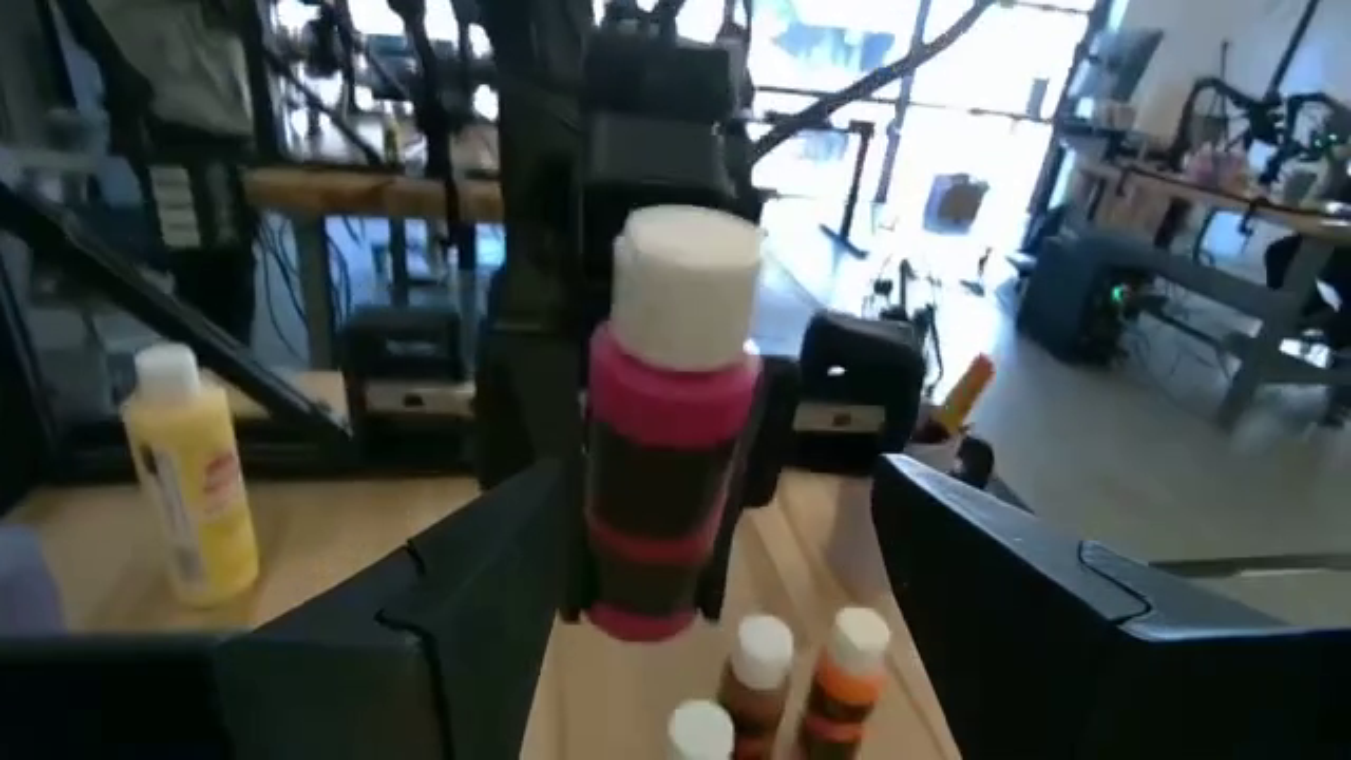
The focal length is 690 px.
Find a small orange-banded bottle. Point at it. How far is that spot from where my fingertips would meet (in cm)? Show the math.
Where the fingertips would meet: at (739, 490), depth ≈ 10.9 cm
Small orange-banded bottle: at (851, 666), depth ≈ 33.4 cm
Ahead = object depth - fingertip depth = 33.4 - 10.9 = 22.5 cm
Right of the fingertips ≈ 7.7 cm
Down from the fingertips ≈ 12.5 cm
Straight-line distance = √(ahead² + right² + down²) = √(22.5² + 7.7² + 12.5²) = 26.9 cm
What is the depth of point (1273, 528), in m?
2.148
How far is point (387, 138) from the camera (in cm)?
167.6
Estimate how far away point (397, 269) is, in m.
3.000
